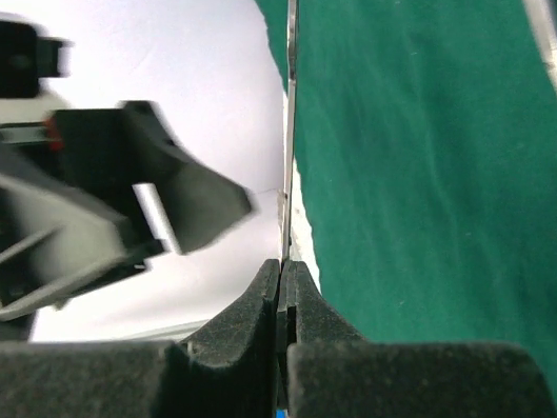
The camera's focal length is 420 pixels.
- the point at column 392, row 144 distance from viewpoint: 0.211 m
- less depth (the point at column 469, row 340 vs the point at column 145, row 120): the point at column 469, row 340
- the point at column 92, row 12 to the point at column 473, row 148 depth separation: 0.310 m
